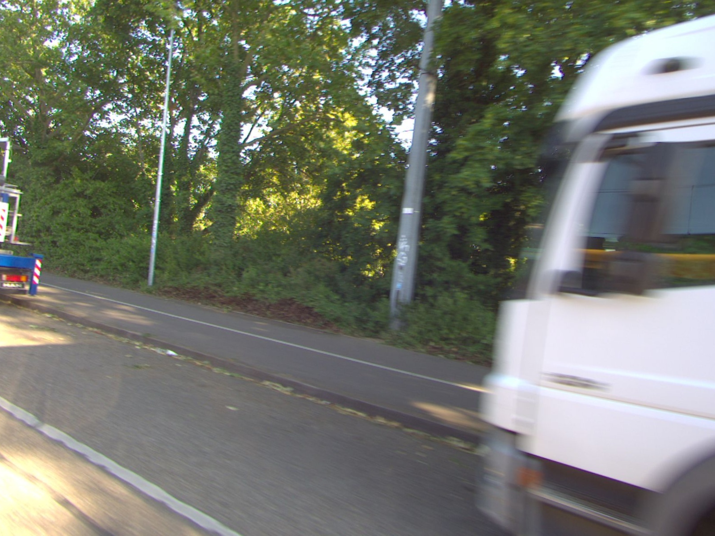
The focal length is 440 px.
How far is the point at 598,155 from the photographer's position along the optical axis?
2228 millimetres

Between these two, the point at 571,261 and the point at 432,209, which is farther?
the point at 432,209

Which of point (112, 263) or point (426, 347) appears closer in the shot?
point (426, 347)

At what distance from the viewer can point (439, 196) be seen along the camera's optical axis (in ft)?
32.7

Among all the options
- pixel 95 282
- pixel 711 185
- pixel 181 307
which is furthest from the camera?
pixel 95 282

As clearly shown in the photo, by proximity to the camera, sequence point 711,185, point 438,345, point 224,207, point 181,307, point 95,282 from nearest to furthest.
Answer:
point 711,185 → point 438,345 → point 181,307 → point 224,207 → point 95,282

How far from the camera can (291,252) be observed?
14.1m

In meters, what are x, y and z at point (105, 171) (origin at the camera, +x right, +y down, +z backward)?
(-12.36, -4.56, -21.64)

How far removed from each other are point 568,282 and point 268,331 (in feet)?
25.0

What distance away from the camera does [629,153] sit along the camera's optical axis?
216 cm

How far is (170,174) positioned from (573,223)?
18654mm

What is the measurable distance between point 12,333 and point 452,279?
810 cm

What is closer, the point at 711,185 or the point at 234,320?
the point at 711,185

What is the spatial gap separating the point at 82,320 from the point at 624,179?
9.17 metres

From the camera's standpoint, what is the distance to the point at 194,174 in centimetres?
1727

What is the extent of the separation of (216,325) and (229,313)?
75.1 inches

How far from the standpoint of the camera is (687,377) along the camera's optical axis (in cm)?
190

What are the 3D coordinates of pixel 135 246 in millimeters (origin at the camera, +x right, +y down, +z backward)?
(-7352, -665, -14573)

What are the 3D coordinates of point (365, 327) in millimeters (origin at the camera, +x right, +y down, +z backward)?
(177, 1299, -10018)

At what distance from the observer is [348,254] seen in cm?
1456

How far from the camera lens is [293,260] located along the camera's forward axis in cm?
1254

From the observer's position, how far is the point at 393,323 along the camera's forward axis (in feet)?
32.9

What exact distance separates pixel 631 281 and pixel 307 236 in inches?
525
